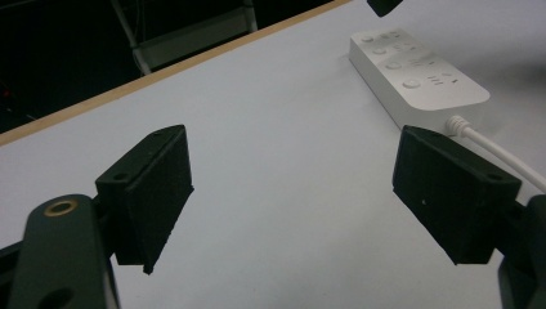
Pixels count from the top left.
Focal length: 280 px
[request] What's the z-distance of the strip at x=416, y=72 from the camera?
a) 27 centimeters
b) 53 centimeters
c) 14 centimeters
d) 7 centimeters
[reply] a)
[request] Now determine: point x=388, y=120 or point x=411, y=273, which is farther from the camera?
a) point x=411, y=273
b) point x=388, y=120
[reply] b)
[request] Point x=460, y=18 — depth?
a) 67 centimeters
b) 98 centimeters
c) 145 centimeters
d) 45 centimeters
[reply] d)
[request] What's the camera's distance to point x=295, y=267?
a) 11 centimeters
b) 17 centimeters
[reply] b)
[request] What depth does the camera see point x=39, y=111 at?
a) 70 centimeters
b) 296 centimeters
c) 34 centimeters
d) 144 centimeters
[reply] d)
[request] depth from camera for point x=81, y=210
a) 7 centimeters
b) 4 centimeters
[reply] a)
